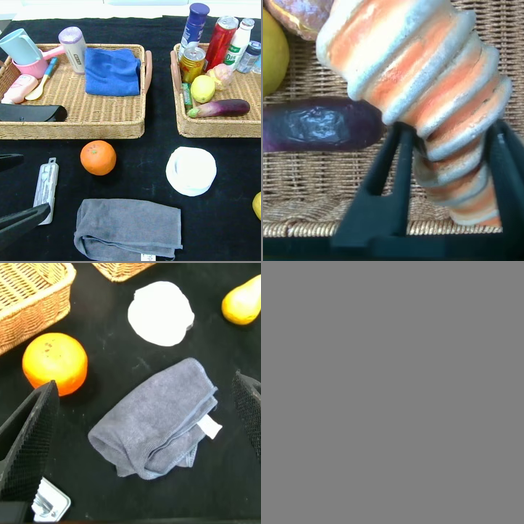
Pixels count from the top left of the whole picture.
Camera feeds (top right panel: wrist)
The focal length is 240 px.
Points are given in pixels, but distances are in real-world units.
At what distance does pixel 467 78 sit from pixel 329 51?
5.6 centimetres

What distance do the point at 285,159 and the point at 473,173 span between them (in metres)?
0.186

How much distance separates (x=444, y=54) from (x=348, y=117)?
9.0 cm

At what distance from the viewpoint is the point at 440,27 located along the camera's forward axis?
8.9 centimetres

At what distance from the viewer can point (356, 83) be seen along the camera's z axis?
0.321 feet

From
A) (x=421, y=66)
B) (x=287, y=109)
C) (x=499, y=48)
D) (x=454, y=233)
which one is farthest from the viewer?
(x=499, y=48)

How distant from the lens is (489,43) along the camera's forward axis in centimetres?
20.8

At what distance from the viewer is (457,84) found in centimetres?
9.2

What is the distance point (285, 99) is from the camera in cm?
23.6

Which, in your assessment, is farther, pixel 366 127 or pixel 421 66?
pixel 366 127

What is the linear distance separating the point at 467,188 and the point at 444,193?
1.2cm

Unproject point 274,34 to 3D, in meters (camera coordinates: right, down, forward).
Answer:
(-0.092, -0.076, 0.202)

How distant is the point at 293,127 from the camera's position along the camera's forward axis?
180mm

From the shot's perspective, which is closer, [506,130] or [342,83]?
[506,130]

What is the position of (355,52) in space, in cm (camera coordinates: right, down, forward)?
(-1.4, -3.0, 9.6)

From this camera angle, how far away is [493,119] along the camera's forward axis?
0.094m

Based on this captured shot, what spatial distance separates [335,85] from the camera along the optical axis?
0.230 metres

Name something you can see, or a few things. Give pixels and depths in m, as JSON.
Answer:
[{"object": "purple eggplant", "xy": [296, 125], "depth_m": 0.179}]
